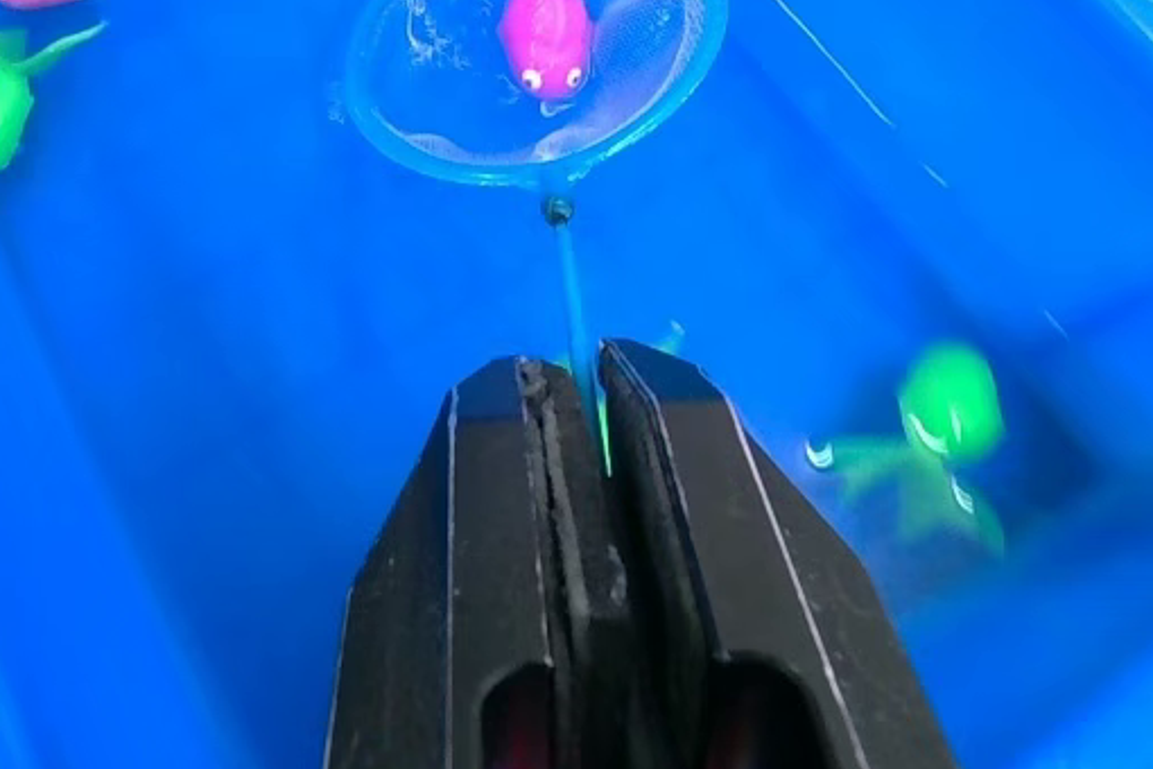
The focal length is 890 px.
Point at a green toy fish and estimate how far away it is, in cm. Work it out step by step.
Position in the image: (948, 401)
Edges: (900, 415), (1003, 548)
Size in the image = sqrt((1003 - 900)^2 + (548 - 415)^2) = 168 px
Actual size: about 3.0 cm
Depth = focal length * actual size / size in the image = 890 * 3.0 / 168 = 15.9 cm
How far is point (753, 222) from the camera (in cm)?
19.3
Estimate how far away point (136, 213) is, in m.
0.190
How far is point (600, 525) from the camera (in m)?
0.069
